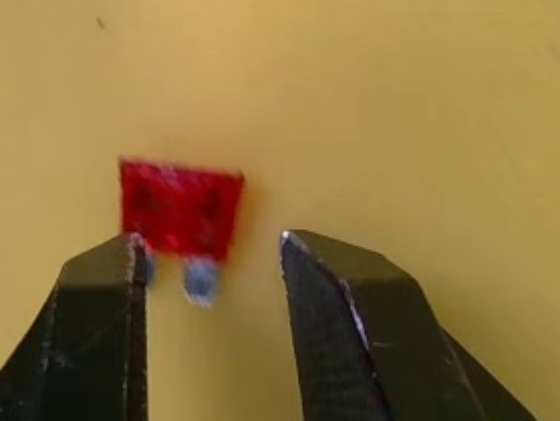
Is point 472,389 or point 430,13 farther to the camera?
point 430,13

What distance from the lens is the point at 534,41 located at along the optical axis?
9.7 centimetres

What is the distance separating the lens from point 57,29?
127mm

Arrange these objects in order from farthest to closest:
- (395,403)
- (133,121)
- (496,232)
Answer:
(133,121) > (496,232) > (395,403)

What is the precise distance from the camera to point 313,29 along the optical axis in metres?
0.11

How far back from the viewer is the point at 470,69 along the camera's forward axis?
9.9cm

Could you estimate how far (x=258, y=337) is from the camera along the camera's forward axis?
0.352 feet

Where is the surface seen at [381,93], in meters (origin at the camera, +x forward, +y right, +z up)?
(0.104, 0.013, 0.015)

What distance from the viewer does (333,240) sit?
10.4 cm

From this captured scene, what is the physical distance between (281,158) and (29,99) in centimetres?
4.9

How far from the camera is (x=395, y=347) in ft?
0.24

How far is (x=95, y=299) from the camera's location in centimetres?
7.8

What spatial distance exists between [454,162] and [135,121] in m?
0.05

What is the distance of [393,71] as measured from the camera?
10.3 centimetres

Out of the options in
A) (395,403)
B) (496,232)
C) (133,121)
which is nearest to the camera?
(395,403)

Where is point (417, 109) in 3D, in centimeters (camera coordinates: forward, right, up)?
(10.1, 1.7, 1.3)

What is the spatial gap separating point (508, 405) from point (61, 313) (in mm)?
41

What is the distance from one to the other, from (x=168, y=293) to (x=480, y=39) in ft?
0.18

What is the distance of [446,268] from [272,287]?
23 millimetres

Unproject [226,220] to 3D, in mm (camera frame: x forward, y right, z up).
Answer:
(109, -7, -1)

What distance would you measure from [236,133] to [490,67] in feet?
0.11

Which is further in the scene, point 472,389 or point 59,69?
point 59,69
